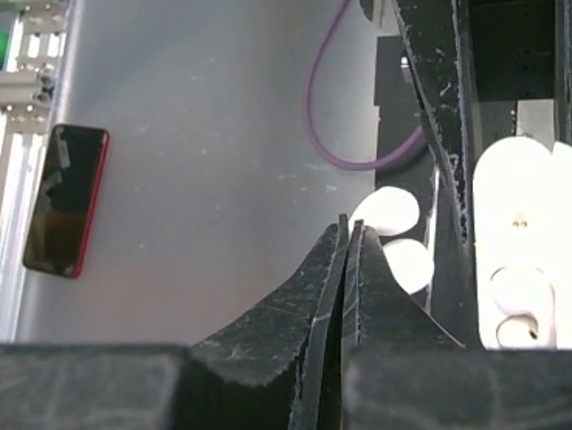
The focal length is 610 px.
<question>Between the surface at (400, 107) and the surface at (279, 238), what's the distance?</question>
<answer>Approx. 162 mm</answer>
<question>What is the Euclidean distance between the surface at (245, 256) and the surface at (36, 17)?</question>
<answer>Approx. 404 mm</answer>
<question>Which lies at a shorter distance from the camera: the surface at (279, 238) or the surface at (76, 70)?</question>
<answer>The surface at (279, 238)</answer>
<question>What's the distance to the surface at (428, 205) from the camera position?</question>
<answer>Approx. 509 mm</answer>
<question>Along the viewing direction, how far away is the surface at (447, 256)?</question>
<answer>Approx. 499 mm</answer>
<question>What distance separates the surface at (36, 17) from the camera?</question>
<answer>Approx. 742 mm</answer>
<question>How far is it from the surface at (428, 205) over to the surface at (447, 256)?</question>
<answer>Approx. 46 mm</answer>
